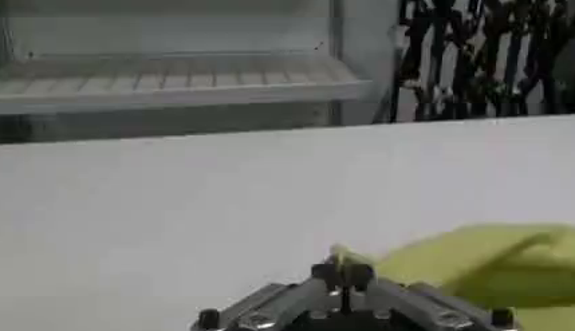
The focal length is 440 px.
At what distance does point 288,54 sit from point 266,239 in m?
1.027

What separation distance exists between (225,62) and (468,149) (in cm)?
81.5

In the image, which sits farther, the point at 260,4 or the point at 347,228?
the point at 260,4

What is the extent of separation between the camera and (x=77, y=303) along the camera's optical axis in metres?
0.286

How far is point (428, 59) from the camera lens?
1158 millimetres

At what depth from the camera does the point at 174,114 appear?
1.321m

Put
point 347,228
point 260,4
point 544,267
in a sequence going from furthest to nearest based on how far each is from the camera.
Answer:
1. point 260,4
2. point 347,228
3. point 544,267

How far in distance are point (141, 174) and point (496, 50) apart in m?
1.087

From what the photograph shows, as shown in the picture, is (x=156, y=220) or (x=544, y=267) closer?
(x=544, y=267)

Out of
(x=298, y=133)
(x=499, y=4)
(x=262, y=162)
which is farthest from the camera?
(x=499, y=4)

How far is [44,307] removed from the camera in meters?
0.283

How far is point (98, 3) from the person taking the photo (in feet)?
3.949

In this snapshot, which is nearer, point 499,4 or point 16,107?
point 16,107

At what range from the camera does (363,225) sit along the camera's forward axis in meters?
0.365

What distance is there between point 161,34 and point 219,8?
176mm

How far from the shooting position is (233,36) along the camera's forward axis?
1.292 m

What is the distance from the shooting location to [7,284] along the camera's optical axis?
304 mm

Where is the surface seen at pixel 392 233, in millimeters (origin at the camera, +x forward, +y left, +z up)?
(354, -85, -55)

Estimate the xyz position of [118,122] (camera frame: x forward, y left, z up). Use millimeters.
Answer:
(1304, 485, 124)

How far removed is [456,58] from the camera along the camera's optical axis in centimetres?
107.6

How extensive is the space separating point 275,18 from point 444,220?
1.046m

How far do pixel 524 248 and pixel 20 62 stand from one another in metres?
1.296

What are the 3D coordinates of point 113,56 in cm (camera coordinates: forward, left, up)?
(122.0, 46.9, 29.4)
